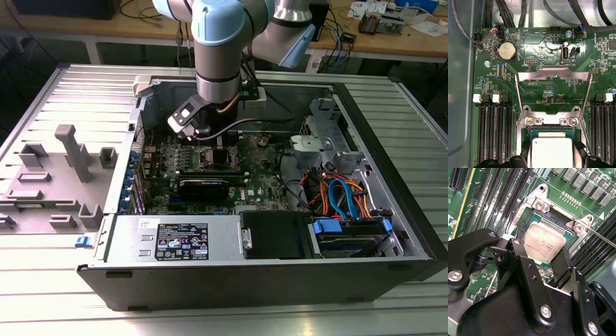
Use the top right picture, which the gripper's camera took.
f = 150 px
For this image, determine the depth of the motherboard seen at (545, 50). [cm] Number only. 16.7
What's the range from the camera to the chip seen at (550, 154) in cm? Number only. 14.2
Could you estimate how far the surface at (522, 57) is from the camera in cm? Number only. 16.9
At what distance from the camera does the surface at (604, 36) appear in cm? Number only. 16.2
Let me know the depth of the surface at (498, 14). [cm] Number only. 19.3
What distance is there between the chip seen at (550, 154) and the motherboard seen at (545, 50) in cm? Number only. 11.2
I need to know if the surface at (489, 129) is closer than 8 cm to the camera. no
